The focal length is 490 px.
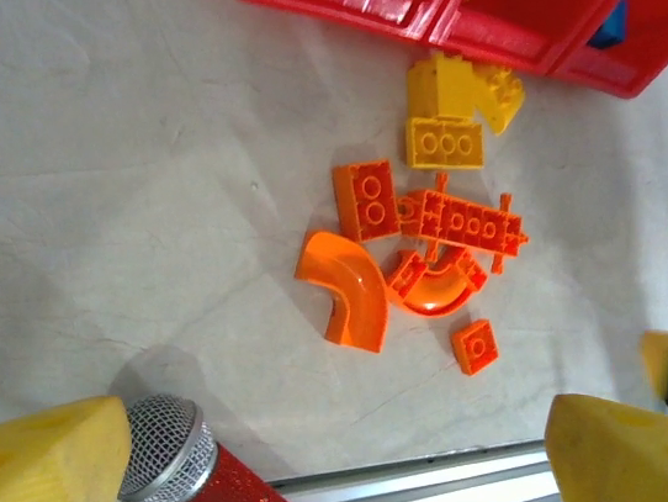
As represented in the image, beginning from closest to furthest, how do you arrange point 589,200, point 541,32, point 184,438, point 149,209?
point 184,438, point 149,209, point 541,32, point 589,200

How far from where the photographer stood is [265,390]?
291mm

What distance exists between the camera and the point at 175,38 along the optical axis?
0.258 meters

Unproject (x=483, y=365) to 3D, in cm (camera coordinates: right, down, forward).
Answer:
(11.1, 8.5, 36.0)

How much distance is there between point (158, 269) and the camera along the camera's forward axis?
0.258m

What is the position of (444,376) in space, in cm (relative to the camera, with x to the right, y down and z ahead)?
(8.2, 9.3, 36.0)

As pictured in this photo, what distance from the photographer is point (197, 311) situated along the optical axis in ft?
0.883

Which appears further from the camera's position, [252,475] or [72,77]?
[252,475]

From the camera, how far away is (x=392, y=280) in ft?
1.029

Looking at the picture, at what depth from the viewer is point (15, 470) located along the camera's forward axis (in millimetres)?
65

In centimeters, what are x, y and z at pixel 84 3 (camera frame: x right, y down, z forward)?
(-12.5, -12.4, 23.6)

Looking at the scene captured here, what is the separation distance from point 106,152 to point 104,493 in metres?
0.198

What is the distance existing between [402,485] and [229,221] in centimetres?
22.3

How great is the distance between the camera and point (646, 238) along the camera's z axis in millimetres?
492

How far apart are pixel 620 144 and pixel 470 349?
27.4cm

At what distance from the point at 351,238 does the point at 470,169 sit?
12.6cm

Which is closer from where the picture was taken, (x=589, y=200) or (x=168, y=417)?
(x=168, y=417)

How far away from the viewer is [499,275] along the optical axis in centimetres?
38.7

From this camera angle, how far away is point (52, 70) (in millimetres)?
230

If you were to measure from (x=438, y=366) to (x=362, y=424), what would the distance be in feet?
0.237

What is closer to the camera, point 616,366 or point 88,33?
point 88,33

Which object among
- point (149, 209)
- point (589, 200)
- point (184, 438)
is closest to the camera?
point (184, 438)

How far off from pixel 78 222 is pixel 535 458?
0.398 m
